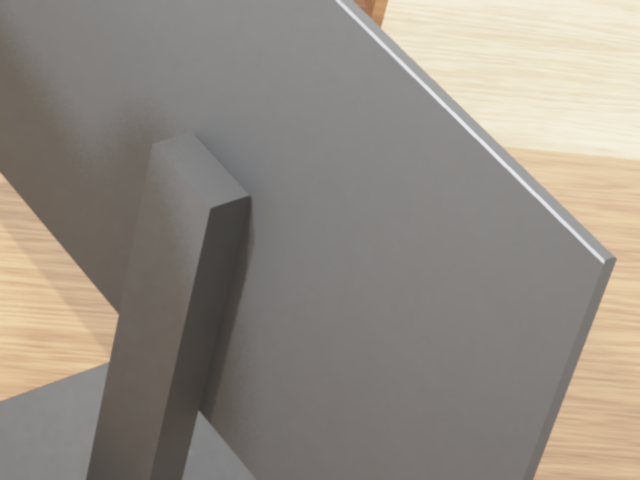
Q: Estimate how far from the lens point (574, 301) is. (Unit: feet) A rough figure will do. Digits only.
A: 4
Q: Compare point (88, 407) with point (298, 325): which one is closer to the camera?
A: point (298, 325)
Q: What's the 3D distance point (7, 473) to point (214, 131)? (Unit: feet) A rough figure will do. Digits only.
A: 1
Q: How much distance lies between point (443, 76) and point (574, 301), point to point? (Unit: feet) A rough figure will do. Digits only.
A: 7
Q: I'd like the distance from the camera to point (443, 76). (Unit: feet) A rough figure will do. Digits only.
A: 11
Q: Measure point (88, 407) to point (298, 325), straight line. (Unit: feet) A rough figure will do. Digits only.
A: 1
